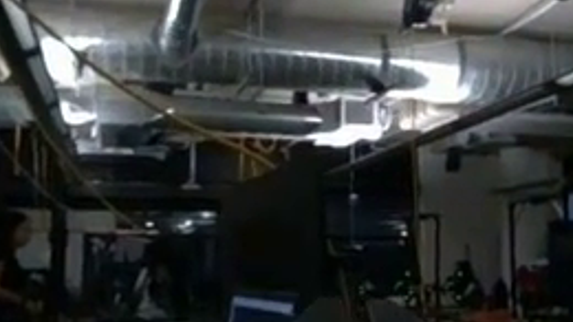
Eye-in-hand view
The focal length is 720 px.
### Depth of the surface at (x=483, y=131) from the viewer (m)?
About 5.605 m

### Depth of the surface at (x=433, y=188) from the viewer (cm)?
About 558.7 cm

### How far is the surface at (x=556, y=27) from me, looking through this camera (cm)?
About 495.6 cm

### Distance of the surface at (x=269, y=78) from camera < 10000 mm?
Yes

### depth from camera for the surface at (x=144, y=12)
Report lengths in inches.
About 182.6 in

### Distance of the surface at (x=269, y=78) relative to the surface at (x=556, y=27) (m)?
About 1.992 m

